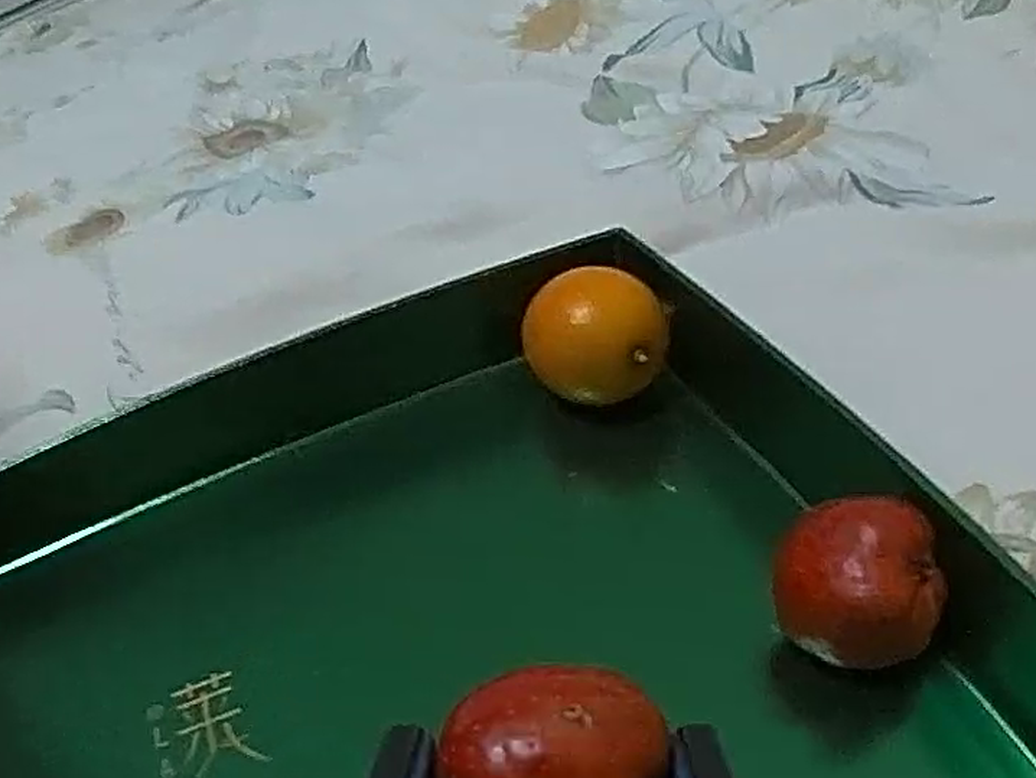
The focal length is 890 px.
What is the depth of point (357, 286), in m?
0.29
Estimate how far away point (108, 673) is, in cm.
19.5
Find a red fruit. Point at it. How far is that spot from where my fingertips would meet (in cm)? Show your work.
Where the fingertips would meet: at (556, 764), depth ≈ 12.9 cm
Red fruit: at (553, 772), depth ≈ 10.5 cm
Ahead = object depth - fingertip depth = 10.5 - 12.9 = -2.4 cm
Right of the fingertips ≈ -0.1 cm
Down from the fingertips ≈ -0.6 cm
Straight-line distance = √(ahead² + right² + down²) = √((-2.4)² + (-0.1)² + (-0.6)²) = 2.5 cm
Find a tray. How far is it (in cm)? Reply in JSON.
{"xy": [26, 650], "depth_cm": 20.4}
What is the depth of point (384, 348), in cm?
24.3
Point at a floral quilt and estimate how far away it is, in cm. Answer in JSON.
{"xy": [1007, 130], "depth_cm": 30.1}
